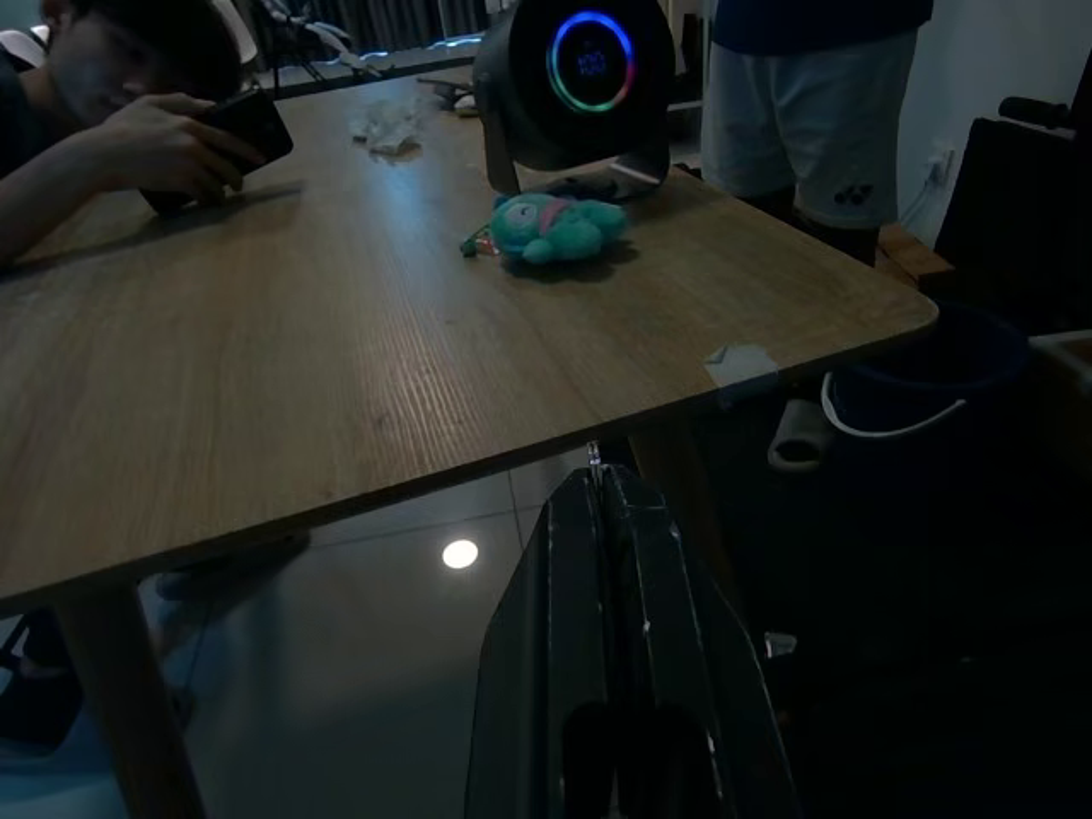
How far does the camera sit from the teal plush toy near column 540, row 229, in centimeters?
That's 44.9cm.

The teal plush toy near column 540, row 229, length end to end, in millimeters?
It's 88mm long.

